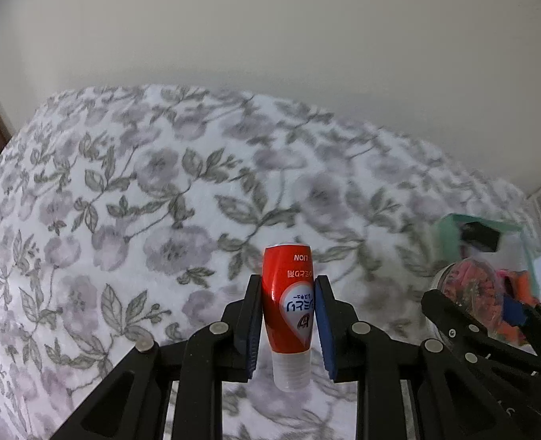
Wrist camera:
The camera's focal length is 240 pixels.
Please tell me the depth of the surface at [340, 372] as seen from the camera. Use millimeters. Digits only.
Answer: 62
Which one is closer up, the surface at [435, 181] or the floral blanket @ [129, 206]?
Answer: floral blanket @ [129, 206]
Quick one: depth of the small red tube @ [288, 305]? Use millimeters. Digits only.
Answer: 104
